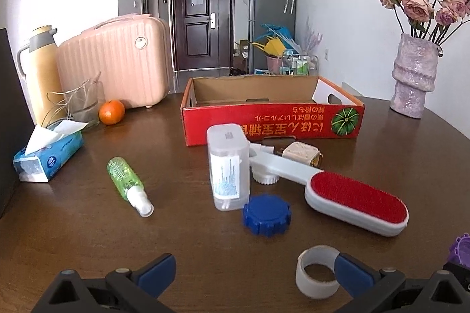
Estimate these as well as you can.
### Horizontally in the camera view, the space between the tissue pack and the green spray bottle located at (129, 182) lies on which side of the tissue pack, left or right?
right

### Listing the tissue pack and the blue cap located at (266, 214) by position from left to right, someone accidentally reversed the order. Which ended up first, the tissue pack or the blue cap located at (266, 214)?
the blue cap

